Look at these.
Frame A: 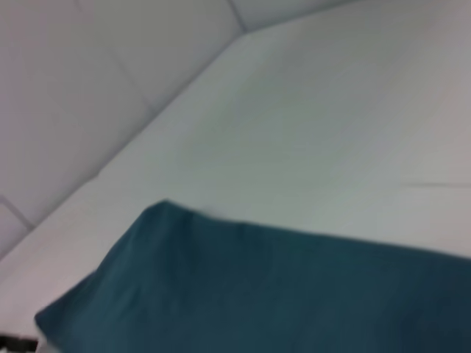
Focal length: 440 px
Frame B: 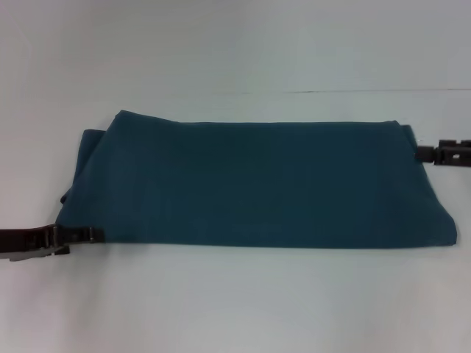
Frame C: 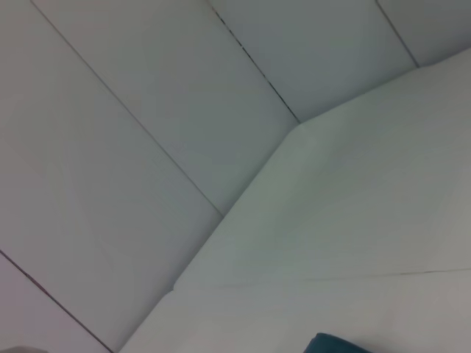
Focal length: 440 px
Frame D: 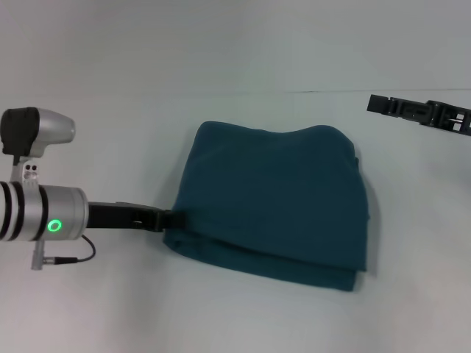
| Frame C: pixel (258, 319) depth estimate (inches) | 24 |
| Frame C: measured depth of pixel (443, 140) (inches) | 26 |
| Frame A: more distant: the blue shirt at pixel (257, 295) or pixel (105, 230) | pixel (105, 230) |
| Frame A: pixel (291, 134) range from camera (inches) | 26 |
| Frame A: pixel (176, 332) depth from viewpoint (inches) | 18 |
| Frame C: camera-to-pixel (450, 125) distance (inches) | 26 |
